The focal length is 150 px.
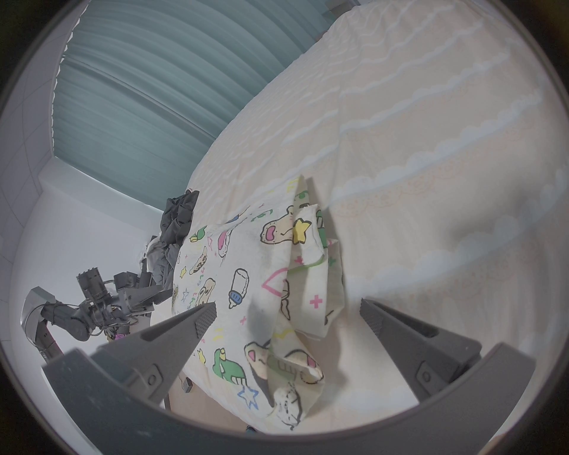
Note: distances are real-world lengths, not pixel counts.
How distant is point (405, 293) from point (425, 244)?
0.03 m

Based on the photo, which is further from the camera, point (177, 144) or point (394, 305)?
point (177, 144)

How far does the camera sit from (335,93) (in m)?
0.20

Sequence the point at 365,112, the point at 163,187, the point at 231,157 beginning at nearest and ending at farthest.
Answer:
the point at 365,112 → the point at 231,157 → the point at 163,187

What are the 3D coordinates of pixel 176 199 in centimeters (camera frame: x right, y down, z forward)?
(-51.3, -13.1, 63.7)

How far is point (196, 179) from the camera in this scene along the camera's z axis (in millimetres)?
904

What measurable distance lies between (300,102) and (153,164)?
2079mm

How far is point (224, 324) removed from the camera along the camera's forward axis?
11.6cm

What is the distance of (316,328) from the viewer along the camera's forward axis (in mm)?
83

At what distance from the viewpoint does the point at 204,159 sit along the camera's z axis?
1.12 m

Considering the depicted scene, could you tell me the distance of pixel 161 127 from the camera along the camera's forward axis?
1.14m

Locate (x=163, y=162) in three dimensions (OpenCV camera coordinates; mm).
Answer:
(-1456, -784, 1469)

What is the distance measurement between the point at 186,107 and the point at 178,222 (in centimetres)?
136.1

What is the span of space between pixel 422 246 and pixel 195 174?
139.5 cm

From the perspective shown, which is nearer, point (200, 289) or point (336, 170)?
point (336, 170)

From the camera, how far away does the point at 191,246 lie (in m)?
0.26

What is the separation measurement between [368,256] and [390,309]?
0.142ft

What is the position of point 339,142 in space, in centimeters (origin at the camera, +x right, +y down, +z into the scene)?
(6.2, -9.7, 15.5)

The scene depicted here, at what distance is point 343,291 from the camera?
0.334 feet

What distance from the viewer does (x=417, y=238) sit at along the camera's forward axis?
8.1 centimetres

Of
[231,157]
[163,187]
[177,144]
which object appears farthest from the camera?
[163,187]

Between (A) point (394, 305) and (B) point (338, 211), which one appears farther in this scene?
(B) point (338, 211)

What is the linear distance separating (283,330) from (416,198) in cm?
13.1
